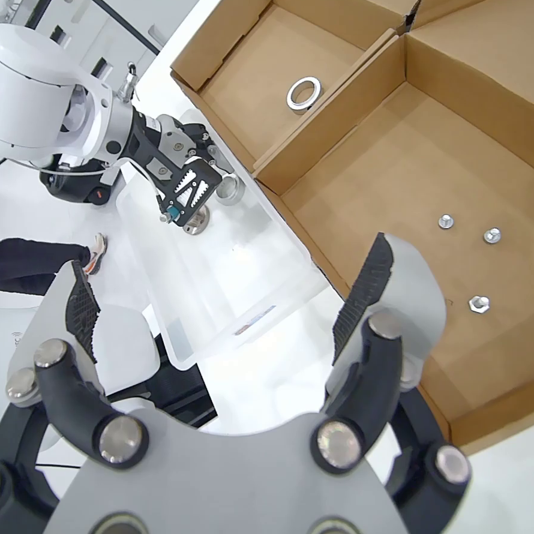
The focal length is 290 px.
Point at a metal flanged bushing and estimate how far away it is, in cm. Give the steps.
Pixel: (308, 83)
Endpoints: (289, 107), (318, 79)
Size in the image = sqrt((318 - 289)^2 + (107 - 79)^2) = 40 px
Real size ≈ 5.3 cm
Depth = focal length * real size / size in the image = 290 * 5.3 / 40 = 38.4 cm
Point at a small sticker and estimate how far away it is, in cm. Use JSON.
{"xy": [254, 320], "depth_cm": 31.3}
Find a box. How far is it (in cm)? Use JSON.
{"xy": [315, 18], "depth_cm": 41.8}
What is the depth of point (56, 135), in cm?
28.4
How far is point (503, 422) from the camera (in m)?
0.184
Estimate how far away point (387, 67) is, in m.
0.306
